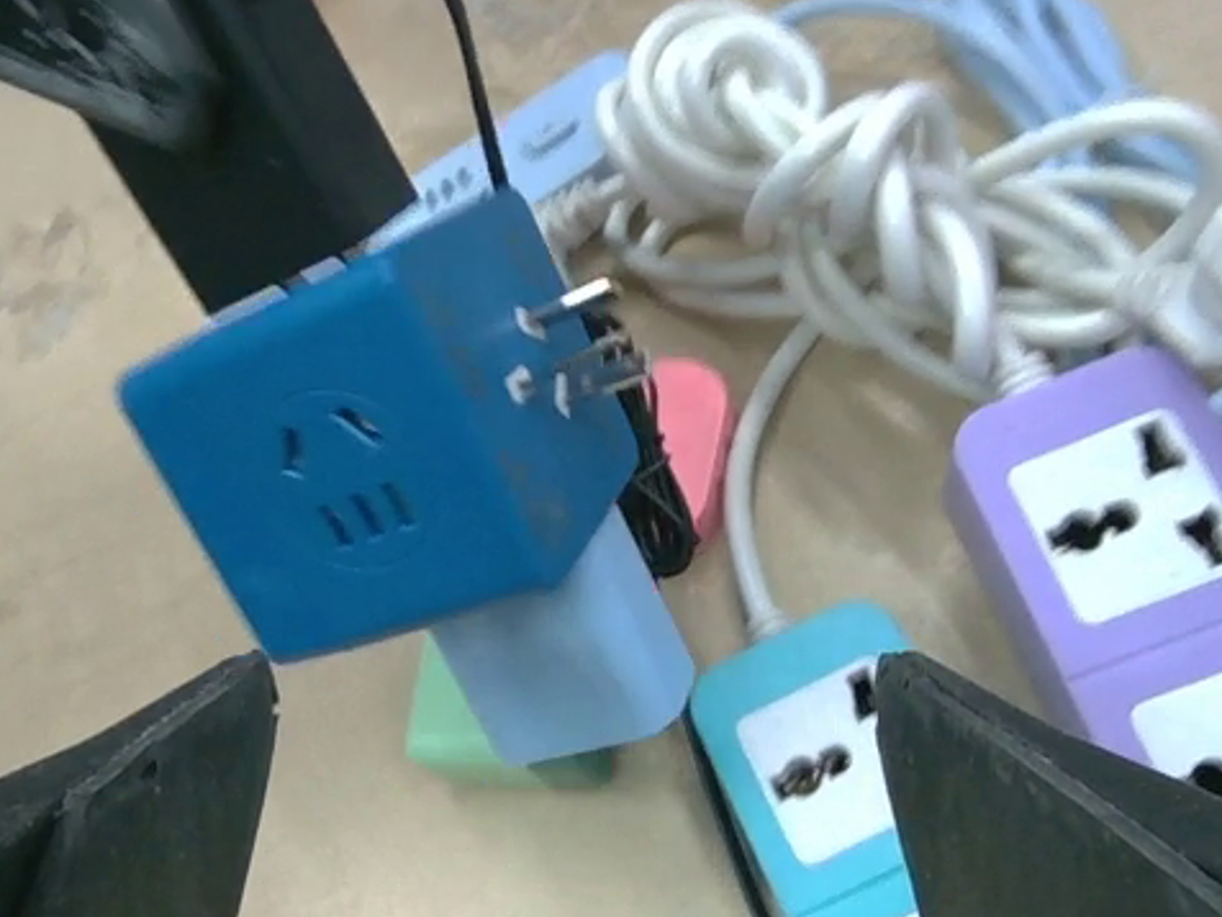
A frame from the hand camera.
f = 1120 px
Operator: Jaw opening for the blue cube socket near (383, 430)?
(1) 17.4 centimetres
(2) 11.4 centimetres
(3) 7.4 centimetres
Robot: (3)
